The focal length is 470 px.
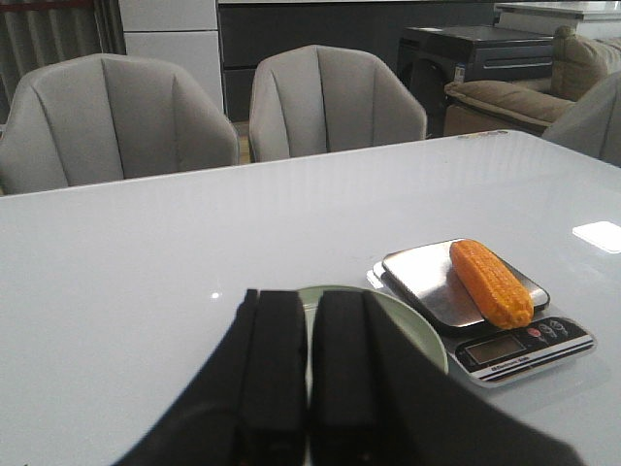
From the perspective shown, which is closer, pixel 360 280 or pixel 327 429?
pixel 327 429

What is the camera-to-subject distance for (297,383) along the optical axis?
81 millimetres

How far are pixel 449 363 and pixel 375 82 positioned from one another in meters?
1.001

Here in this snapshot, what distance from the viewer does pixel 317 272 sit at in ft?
1.997

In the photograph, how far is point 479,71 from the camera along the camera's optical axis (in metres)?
2.134

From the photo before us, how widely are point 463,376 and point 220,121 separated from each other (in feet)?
2.802

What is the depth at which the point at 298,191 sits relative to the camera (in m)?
0.840

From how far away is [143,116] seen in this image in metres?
1.146

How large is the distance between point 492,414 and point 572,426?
412 millimetres

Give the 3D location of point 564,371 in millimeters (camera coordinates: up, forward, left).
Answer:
(-153, 459, -242)

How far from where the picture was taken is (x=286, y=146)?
4.173 feet

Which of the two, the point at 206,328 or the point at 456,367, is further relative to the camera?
the point at 206,328

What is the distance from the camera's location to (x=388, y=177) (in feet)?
2.963

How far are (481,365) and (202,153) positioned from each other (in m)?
0.875

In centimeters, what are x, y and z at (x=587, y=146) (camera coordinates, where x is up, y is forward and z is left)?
(15.0, 110.1, -63.3)

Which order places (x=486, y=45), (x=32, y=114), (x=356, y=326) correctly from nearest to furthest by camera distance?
(x=356, y=326)
(x=32, y=114)
(x=486, y=45)

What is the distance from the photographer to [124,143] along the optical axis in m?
1.158

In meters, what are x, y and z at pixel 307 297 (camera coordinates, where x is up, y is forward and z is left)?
(-0.095, 0.523, 0.005)

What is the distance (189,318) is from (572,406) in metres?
0.383

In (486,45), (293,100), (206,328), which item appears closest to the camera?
(206,328)

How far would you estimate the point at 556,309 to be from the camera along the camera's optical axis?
0.509 m

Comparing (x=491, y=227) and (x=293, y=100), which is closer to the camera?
(x=491, y=227)

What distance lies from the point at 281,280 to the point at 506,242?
32.7 cm
